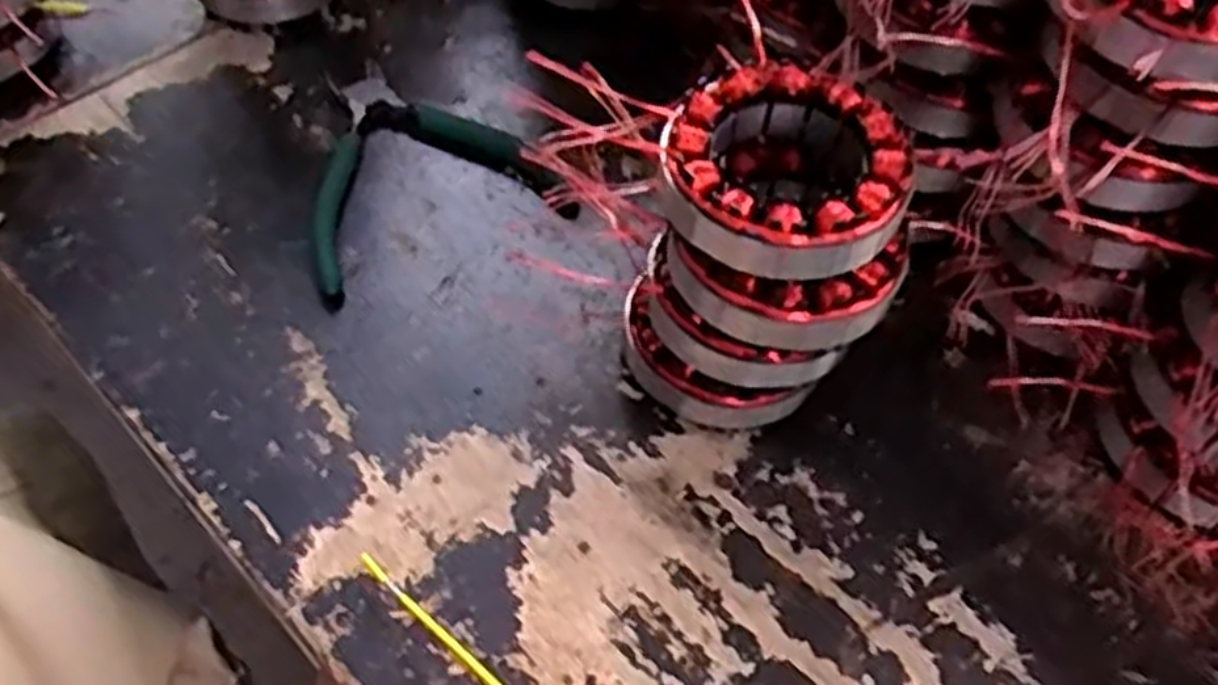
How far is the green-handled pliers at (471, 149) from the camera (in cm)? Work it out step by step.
Opposite edges: (319, 298), (548, 169)
Real span parallel to the image plane ≈ 13.1 cm
Span in the image = √((548 - 319)² + (298 - 169)²) = 263 px
Focal length ≈ 1020 px
Distance from the camera = focal length · real span / span in the image = 1020 · 13.1 / 263 = 50.8 cm
